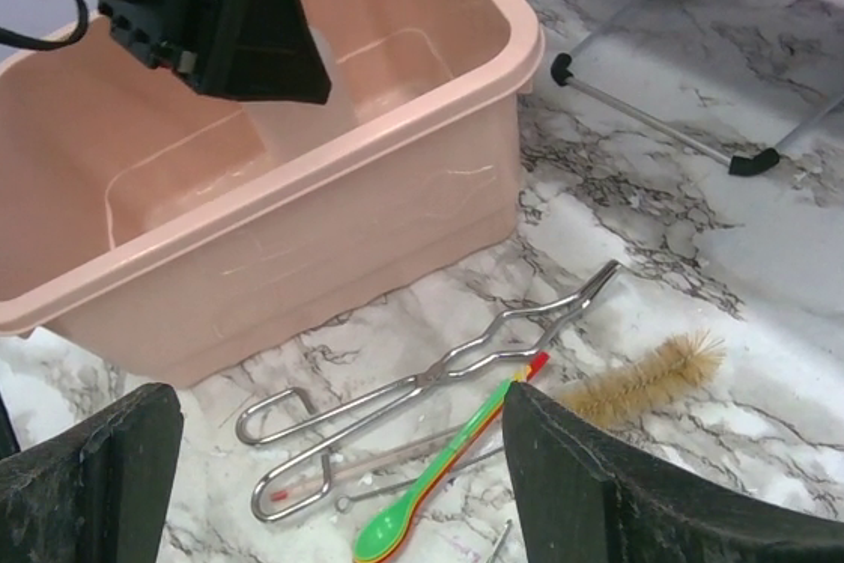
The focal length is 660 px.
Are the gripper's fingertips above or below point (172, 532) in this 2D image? In the 2D image, the gripper's fingertips are above point (172, 532).
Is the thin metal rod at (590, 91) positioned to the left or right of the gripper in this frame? Relative to the end effector, the thin metal rod at (590, 91) falls on the right.
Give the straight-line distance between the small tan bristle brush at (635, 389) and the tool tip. Distance from the fingertips to the small tan bristle brush at (635, 389): 214mm.
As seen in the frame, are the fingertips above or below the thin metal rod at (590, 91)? The fingertips appear below the thin metal rod at (590, 91) in the frame.
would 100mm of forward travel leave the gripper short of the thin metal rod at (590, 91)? Yes.
